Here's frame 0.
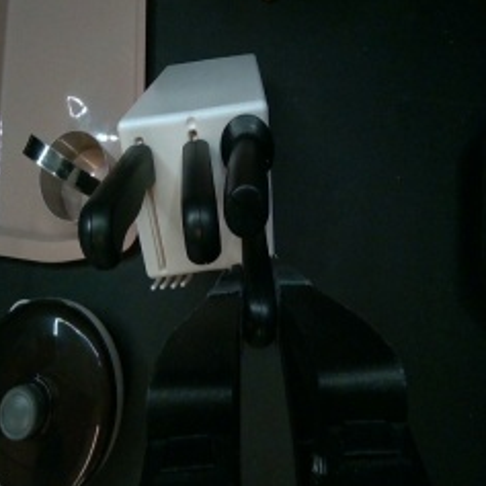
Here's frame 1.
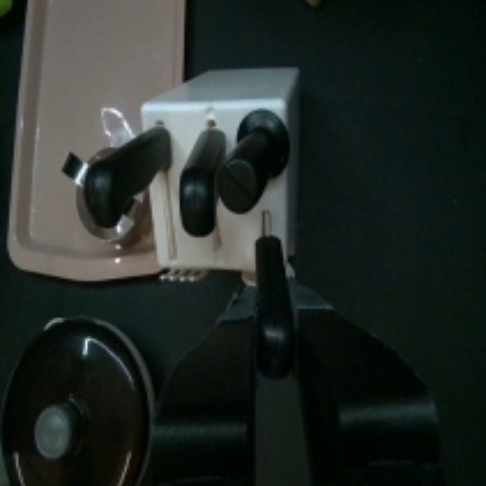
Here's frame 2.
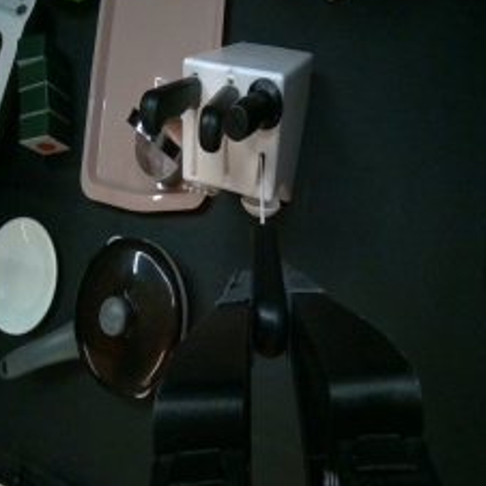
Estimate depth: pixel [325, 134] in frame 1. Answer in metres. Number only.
0.303
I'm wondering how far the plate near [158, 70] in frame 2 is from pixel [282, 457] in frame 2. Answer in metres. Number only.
0.342
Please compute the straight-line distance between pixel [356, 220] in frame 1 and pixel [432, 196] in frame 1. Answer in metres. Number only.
0.061
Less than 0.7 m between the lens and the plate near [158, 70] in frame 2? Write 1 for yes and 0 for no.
1
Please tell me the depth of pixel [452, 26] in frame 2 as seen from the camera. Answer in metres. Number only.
0.323
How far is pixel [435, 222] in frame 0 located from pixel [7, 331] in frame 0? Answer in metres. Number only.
0.353
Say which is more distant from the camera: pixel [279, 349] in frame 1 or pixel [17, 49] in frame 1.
pixel [17, 49] in frame 1
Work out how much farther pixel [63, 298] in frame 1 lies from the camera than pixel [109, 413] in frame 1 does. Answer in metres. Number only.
0.062
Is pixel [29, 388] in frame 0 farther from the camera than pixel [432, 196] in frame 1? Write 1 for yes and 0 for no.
0
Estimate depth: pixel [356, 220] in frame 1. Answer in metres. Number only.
0.290
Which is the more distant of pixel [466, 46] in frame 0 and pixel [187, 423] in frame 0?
pixel [466, 46] in frame 0
